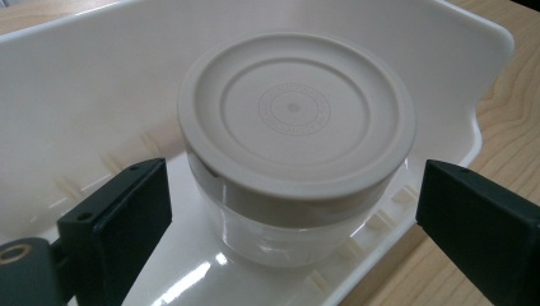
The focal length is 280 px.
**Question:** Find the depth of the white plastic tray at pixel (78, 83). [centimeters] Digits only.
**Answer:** 12.9

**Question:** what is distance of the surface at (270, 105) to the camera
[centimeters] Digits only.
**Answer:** 9.7

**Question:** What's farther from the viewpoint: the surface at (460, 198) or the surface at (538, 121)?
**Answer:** surface at (538, 121)

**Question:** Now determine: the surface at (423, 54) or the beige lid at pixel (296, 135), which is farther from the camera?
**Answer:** surface at (423, 54)

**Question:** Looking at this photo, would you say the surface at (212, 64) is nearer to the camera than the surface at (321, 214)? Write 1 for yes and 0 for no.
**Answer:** 0

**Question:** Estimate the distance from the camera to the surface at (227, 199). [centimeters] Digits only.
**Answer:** 8.5

